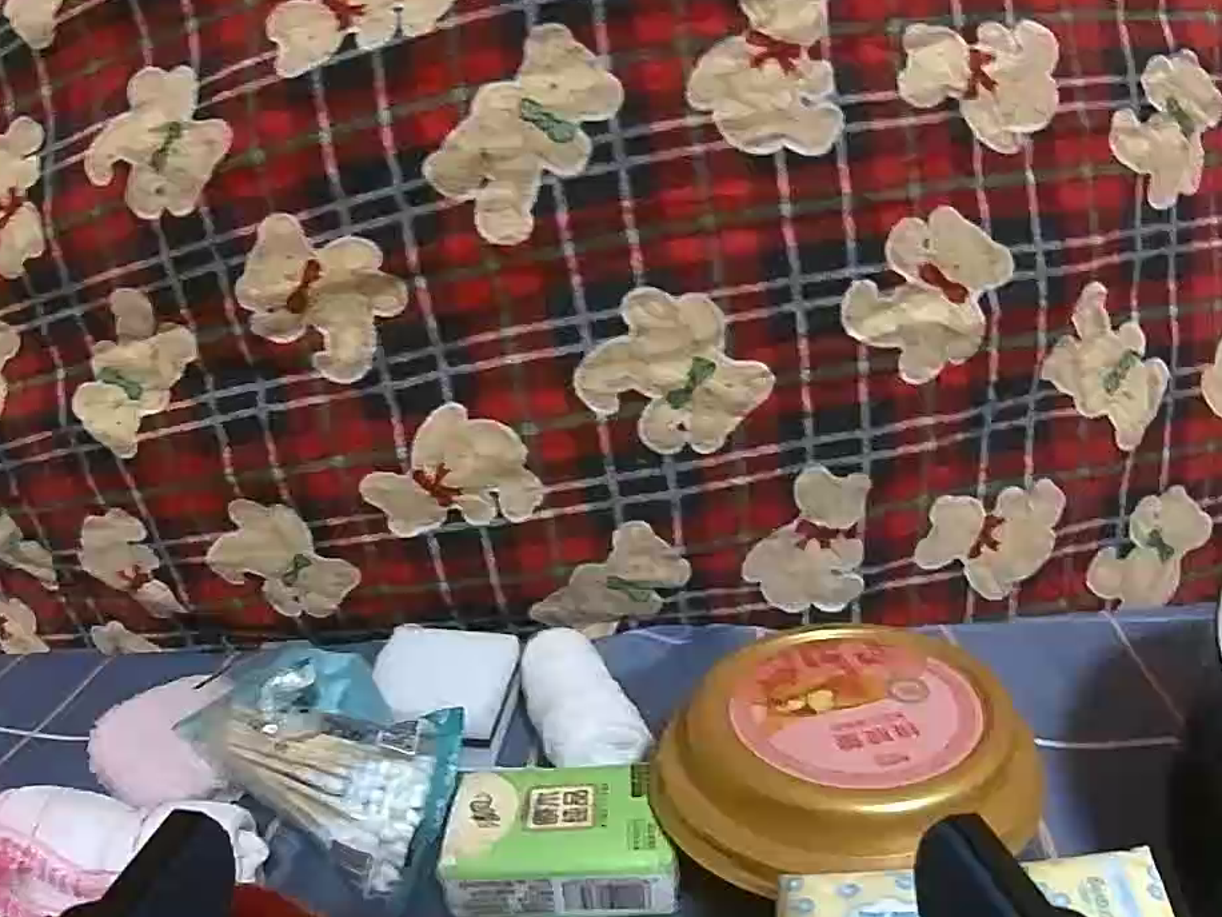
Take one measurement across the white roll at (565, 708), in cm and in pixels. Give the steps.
Real size ≈ 3.5 cm
Edges: (534, 724), (617, 683)
Size in the image = √((617 - 534)² + (724 - 683)²) = 93 px
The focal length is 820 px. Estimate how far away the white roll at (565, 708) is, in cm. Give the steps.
Depth = focal length · real size / size in the image = 820 · 3.5 / 93 = 30.9 cm
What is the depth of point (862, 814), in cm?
19.1
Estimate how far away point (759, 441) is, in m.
0.33
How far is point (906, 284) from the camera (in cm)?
29.7
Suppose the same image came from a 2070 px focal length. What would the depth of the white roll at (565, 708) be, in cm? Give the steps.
Depth = focal length · real size / size in the image = 2070 · 3.5 / 93 = 77.9 cm
